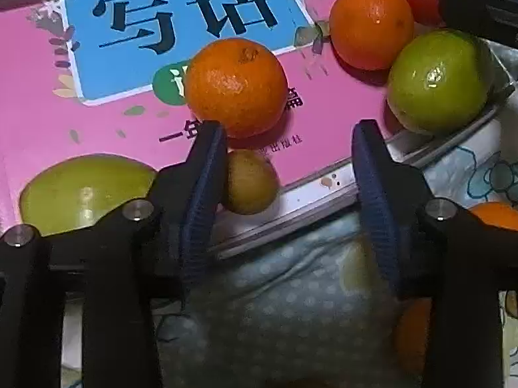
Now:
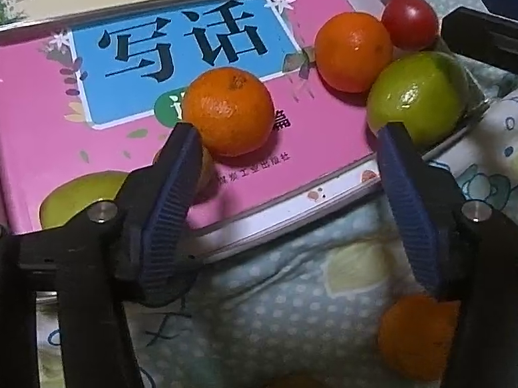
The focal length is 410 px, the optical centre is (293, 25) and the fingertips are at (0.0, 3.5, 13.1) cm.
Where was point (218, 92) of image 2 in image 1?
[227, 65]
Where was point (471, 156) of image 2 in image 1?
[494, 142]
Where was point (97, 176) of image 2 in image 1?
[88, 160]
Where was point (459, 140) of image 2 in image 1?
[485, 124]
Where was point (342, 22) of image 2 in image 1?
out of view
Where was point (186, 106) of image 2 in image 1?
[188, 81]
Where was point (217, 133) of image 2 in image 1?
[225, 111]
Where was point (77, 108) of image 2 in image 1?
[67, 82]
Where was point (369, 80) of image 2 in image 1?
[390, 57]
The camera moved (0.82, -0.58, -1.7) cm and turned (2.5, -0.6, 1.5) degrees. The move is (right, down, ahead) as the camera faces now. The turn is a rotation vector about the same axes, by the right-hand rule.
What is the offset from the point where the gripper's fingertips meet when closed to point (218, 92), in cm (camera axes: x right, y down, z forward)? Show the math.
In image 1: (227, 65)
Lens distortion: small
With the camera's turn undone = (227, 65) rotated by (-2.5, 0.6, -1.5) degrees = (232, 85)
Parallax in x = 232 - 218 = 14 px
Pixels from centre = 232 - 293 = -61 px
Depth = (focal length * move right - pixels from centre * move ahead) / parallax = (410 * 0.82 - (-61) * (-1.7)) / 14 = (336.2 - 103.7) / 14 = 232.5 / 14 = 16.6 cm
Right of the camera = (x - centre x) * depth / focal length = (218 - 293) * 16.6 / 410 = -3.0 cm
Down from the camera = (y - centre y) * depth / focal length = (92 - 25) * 16.6 / 410 = 2.7 cm
From the fingertips = (right, down, depth) - fingertips = (-3.0, 2.7, 16.6) - (0.0, 3.5, 13.1) = (-3.0, -0.8, 3.5) cm
Would closing now pinch that exact spot? no
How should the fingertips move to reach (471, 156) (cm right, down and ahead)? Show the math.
In image 1: (494, 142)
Lens distortion: too large to triangulate
Depth ≈ 17.2 cm
Right of the camera ≈ 8.3 cm
Down from the camera ≈ 6.1 cm
From the fingertips = (right, down, depth) - fingertips = (8.3, 6.1, 17.2) - (0.0, 3.5, 13.1) = (8.3, 2.6, 4.1) cm
Would closing now pinch that exact spot? no
